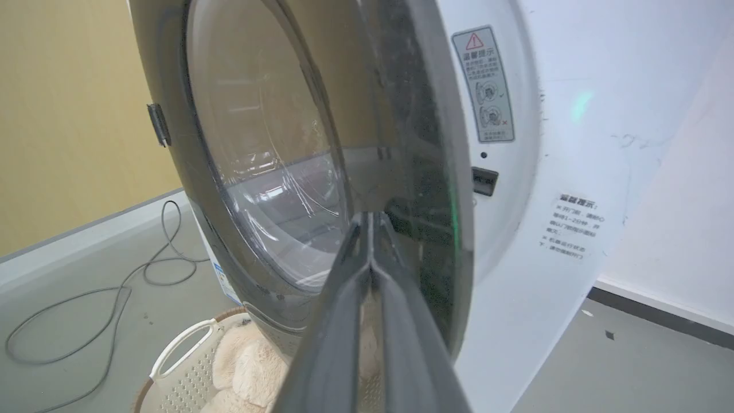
**From the camera's point of view, which is nearer: the spot at pixel 514,357 or the spot at pixel 122,252?
A) the spot at pixel 122,252 B) the spot at pixel 514,357**
B)

**Tell me the distance from the camera to the spot at pixel 559,249.
A) 9.4 centimeters B) 21.7 centimeters C) 14.3 centimeters D) 32.8 centimeters**
B)

**Can you tell me whether the spot at pixel 184,355 or the spot at pixel 109,49 is closer to the camera?
A) the spot at pixel 109,49 B) the spot at pixel 184,355**
B)

**Which is at a greater distance from the camera, the spot at pixel 166,357 or the spot at pixel 539,101?
A) the spot at pixel 166,357 B) the spot at pixel 539,101**
A)

